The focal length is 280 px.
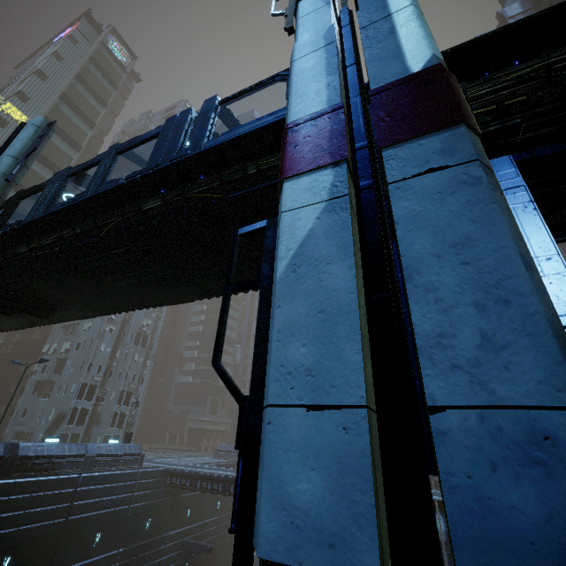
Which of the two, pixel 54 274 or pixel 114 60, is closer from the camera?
pixel 54 274

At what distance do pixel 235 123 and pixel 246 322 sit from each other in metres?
68.9

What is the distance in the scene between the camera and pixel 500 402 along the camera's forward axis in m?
1.67

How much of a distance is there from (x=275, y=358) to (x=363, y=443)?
0.90 metres

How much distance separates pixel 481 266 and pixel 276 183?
15.6 feet

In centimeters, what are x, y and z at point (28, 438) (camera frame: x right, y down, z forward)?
(-3265, 1993, 3634)

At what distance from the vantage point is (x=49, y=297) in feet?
39.9

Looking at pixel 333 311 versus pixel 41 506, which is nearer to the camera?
pixel 333 311

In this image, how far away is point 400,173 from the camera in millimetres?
2760

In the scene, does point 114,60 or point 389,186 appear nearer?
point 389,186

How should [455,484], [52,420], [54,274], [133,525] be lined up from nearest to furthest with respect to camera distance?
[455,484], [54,274], [133,525], [52,420]

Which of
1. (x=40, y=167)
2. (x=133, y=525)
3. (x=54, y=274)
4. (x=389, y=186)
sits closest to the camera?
(x=389, y=186)

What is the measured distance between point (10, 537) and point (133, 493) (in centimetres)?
982

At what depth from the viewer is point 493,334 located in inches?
72.4

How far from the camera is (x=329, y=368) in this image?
2166mm

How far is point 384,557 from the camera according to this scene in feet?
5.55

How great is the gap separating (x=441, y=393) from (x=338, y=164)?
98.3 inches

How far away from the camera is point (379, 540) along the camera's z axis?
165cm

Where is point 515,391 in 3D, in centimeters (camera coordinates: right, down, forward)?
(137, 64, 166)

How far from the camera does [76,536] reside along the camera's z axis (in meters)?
22.7

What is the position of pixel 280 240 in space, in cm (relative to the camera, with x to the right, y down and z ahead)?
(-2, -45, 300)

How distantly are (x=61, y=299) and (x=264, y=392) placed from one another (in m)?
13.6

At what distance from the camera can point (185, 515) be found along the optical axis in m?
32.7
